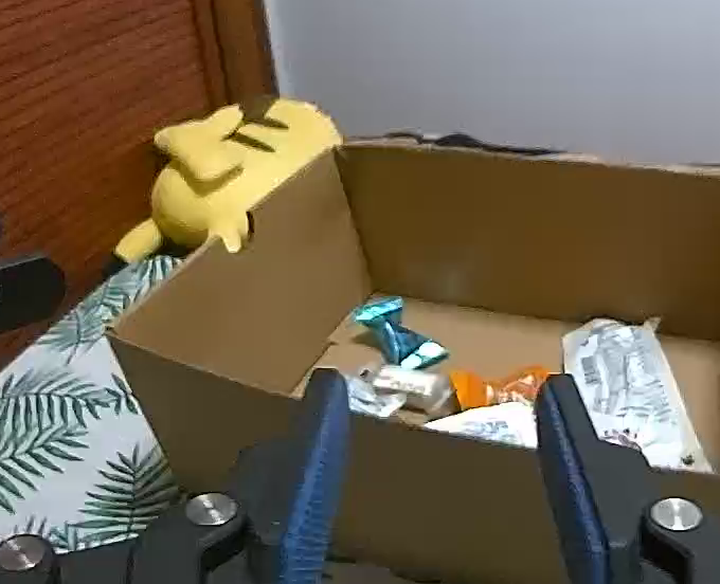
<question>which is nearer, the spot at x=643, y=109 or the spot at x=251, y=89</question>
<answer>the spot at x=643, y=109</answer>
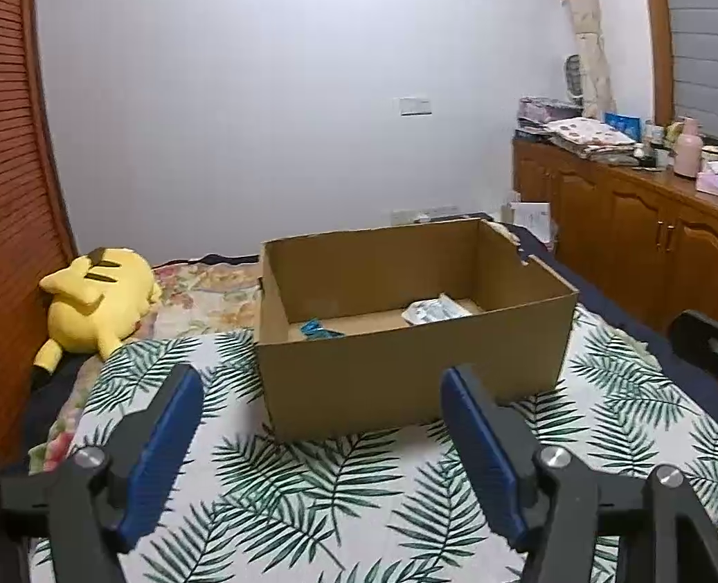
<question>which is nearer, the spot at x=620, y=274 or the spot at x=228, y=453</question>
<answer>the spot at x=228, y=453</answer>
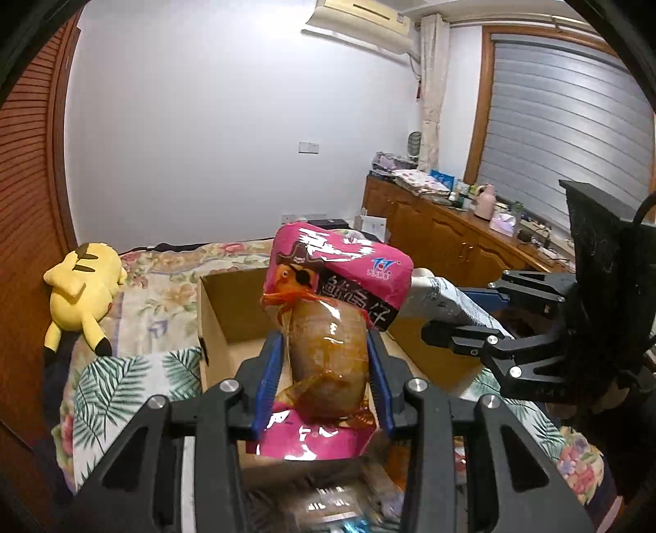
<question>which is nearer, the spot at x=372, y=355 or the spot at x=286, y=213</question>
<answer>the spot at x=372, y=355</answer>
